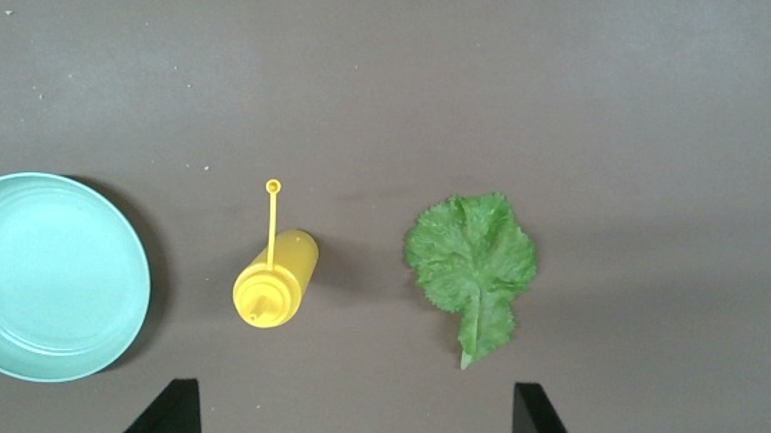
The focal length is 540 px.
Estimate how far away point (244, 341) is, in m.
0.520
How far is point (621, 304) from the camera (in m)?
0.518
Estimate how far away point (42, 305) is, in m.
0.508
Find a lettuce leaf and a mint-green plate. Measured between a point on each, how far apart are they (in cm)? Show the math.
Lettuce leaf: pixel (471, 254), depth ≈ 49.9 cm
Mint-green plate: pixel (51, 277), depth ≈ 50.5 cm
Gap across the image ≈ 39.9 cm
Depth gap = 50.5 - 49.9 = 0.6 cm
Total distance = √(gap across the image² + depth gap²) = √(39.9² + 0.6²) = 39.9 cm
